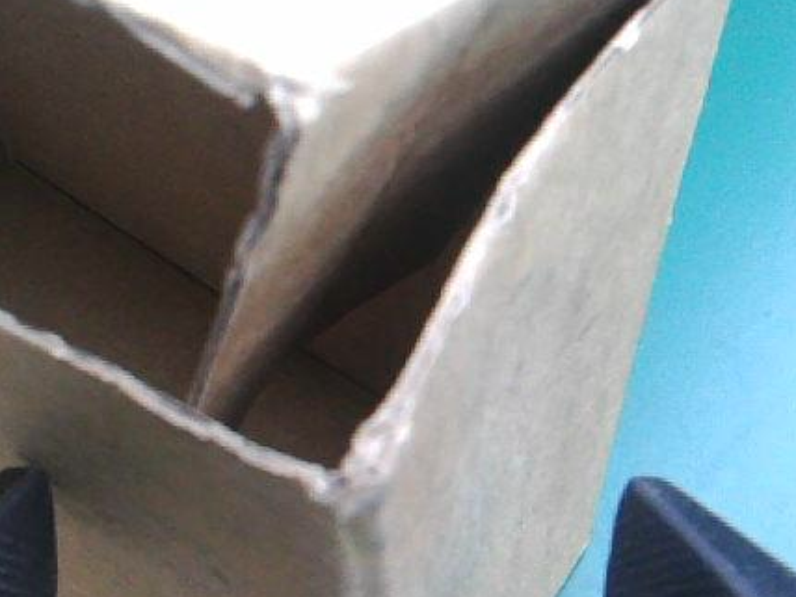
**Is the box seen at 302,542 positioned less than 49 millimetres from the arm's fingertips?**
yes

